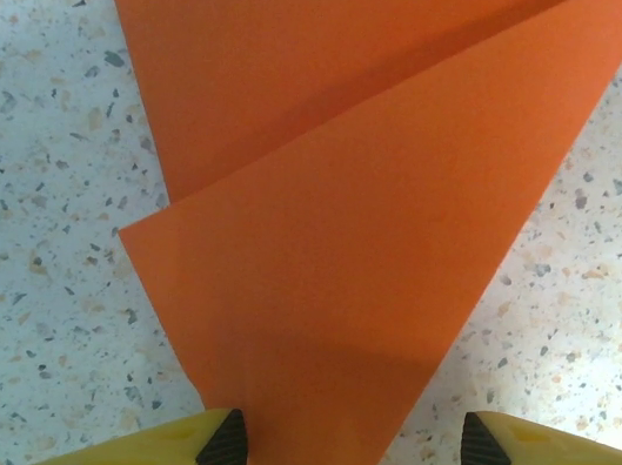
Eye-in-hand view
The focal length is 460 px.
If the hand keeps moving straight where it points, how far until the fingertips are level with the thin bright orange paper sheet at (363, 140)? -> 1.5 in.
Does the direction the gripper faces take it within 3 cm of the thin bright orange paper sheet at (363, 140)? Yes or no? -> No.
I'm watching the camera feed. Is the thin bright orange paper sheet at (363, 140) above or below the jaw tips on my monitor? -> Above.
